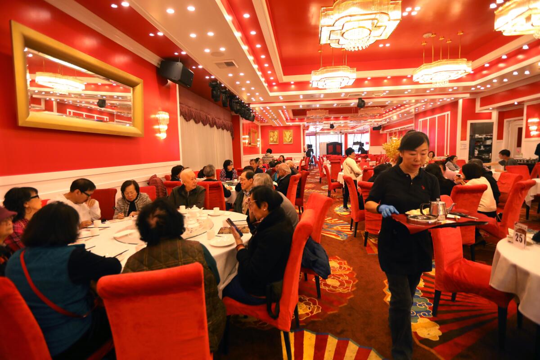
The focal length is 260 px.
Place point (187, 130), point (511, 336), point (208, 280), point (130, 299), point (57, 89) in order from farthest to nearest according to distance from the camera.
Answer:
point (187, 130) → point (57, 89) → point (511, 336) → point (208, 280) → point (130, 299)

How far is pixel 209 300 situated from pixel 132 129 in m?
4.09

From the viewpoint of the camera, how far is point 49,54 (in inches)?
124

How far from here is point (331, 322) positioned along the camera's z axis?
231cm

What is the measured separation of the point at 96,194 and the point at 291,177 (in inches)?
114

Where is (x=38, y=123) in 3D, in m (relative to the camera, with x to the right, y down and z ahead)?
(-2.66, -0.65, 3.02)

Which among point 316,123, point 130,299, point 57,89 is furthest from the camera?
point 316,123

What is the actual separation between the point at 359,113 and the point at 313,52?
246 inches

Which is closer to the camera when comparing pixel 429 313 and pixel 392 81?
pixel 429 313

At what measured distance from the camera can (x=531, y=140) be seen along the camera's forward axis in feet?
29.9

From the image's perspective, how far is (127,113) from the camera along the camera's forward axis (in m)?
4.55

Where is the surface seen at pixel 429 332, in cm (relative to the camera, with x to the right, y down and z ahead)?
(131, 125, 216)

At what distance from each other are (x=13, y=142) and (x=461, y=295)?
500 cm

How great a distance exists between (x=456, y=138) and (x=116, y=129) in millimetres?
12303

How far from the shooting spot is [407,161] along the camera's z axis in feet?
5.67

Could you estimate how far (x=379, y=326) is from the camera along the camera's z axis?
2254mm

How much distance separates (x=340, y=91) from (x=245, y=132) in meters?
7.41

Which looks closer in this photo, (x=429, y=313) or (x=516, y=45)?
(x=429, y=313)

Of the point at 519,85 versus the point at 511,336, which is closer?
the point at 511,336

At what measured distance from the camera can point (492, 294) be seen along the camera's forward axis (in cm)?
185

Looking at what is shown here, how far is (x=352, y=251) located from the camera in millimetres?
3877

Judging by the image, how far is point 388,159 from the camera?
9.08 meters

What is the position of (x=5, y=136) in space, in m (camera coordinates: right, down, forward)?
(-2.81, -0.47, 2.79)
